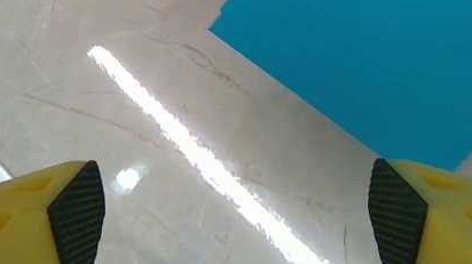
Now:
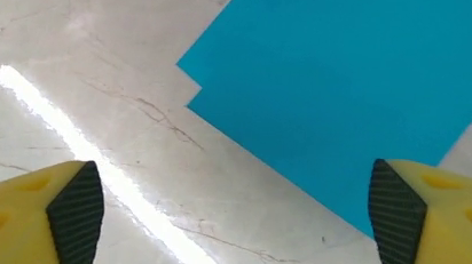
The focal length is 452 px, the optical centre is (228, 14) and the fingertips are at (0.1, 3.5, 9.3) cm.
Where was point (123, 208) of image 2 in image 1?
[171, 150]
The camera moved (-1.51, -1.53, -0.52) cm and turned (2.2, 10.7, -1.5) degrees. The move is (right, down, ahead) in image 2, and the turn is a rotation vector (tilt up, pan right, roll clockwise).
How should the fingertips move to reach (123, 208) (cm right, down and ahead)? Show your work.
Same point in image 1: (171, 150)
Lens distortion: small
With the camera's turn undone = (171, 150) rotated by (-2.2, -10.7, 1.5) degrees = (77, 173)
Parallax in x = 77 − 123 = -46 px
Pixels from centre = 77 − 228 = -151 px
Depth = (focal length × move right − pixels from centre × move ahead) ÷ parallax = (452 × (-1.51) − (-151) × (-0.52)) ÷ (-46) = (-682.52 − 78.52) ÷ (-46) = -761.04 ÷ (-46) = 16.5 cm
Right of the camera = (x − centre x) × depth ÷ focal length = (123 − 228) × 16.5 ÷ 452 = -3.8 cm
Down from the camera = (y − centre y) × depth ÷ focal length = (208 − 14) × 16.5 ÷ 452 = 7.1 cm
Offset = (right, down, depth) − fingertips = (-3.8, 7.1, 16.5) − (0.1, 3.5, 9.3) = (-3.9, 3.6, 7.2) cm
Between the fingers? no
